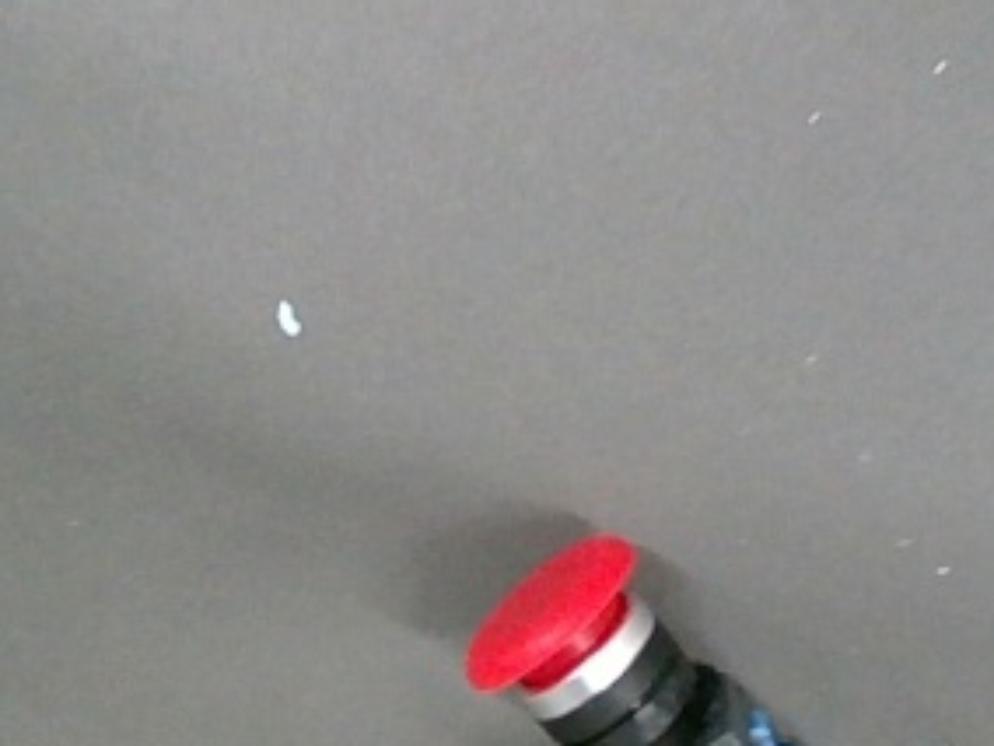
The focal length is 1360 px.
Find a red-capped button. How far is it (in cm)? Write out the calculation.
Location: (561, 614)
Endpoints: (476, 687), (635, 550)
Size in pixels = √((635 - 476)² + (687 - 550)²) = 210 px
True size ≈ 3.8 cm
Distance from the camera = focal length · true size / size in pixels = 1360 · 3.8 / 210 = 24.6 cm
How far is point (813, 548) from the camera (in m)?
0.27
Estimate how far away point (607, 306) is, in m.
0.26
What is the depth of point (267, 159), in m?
0.27
